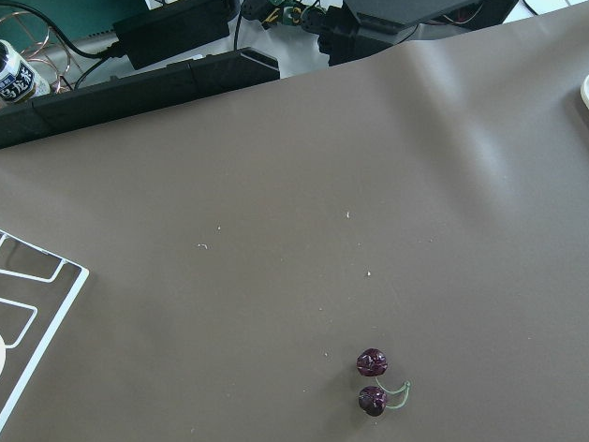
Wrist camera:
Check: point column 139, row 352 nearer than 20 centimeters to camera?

no

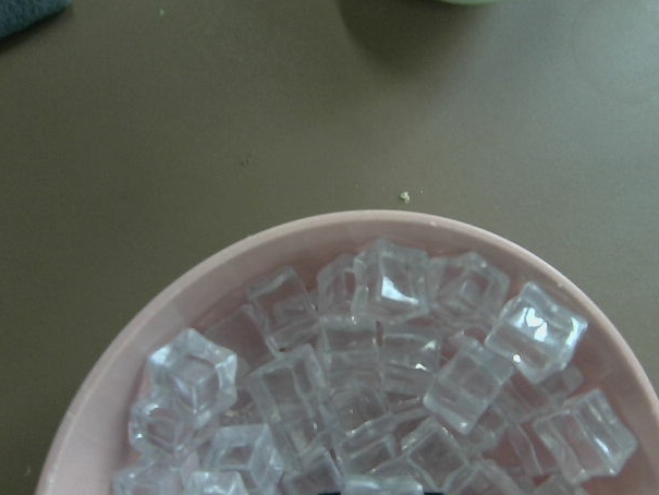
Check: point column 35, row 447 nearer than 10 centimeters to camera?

no

